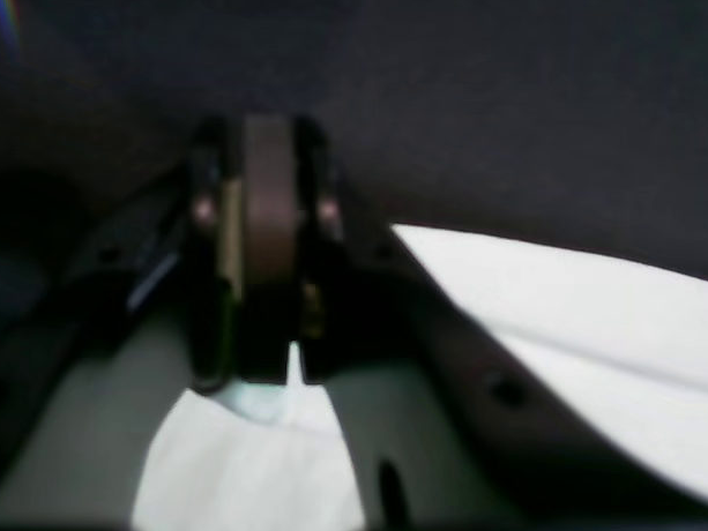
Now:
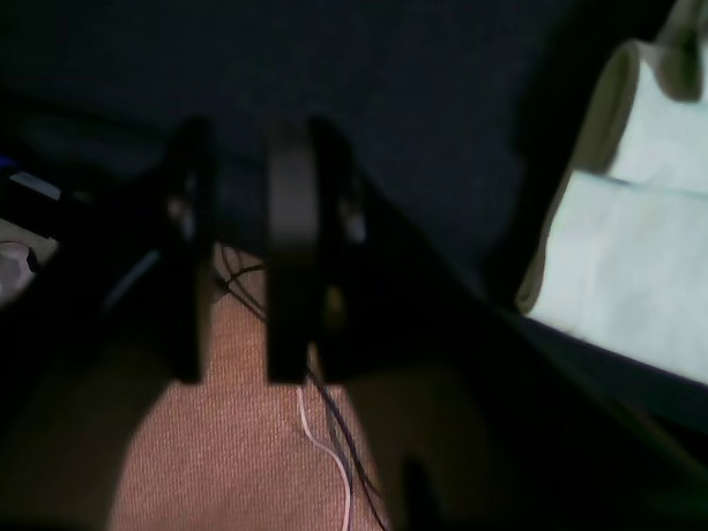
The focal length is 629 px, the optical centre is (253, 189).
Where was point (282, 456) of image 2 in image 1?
out of view
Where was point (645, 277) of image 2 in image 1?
out of view
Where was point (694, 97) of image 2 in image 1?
out of view
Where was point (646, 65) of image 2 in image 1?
out of view
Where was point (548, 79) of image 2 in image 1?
out of view
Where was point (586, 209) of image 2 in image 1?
out of view
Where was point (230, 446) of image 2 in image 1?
out of view
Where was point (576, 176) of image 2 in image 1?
out of view
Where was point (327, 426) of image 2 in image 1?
out of view
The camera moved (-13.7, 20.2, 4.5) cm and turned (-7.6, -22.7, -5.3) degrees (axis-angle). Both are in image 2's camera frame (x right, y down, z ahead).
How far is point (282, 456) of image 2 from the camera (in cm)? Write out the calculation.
In image 1: out of view, so can't triangulate
Depth by eye: about 102.7 cm
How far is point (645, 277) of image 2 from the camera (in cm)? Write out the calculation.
In image 1: out of view, so can't triangulate
Depth by eye: about 18.7 cm
